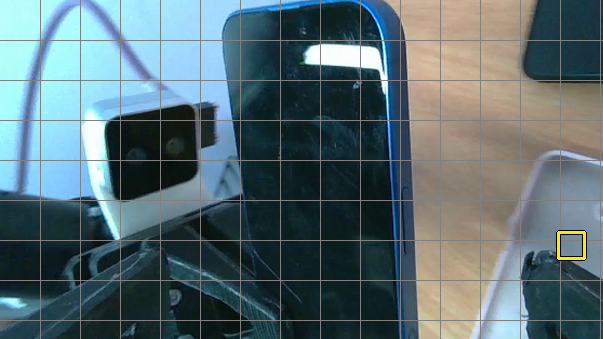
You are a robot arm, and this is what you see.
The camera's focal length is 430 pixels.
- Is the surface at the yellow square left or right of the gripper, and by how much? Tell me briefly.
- Just about 0.125 meters right.
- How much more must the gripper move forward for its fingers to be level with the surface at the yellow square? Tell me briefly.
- 0.110 meters more.
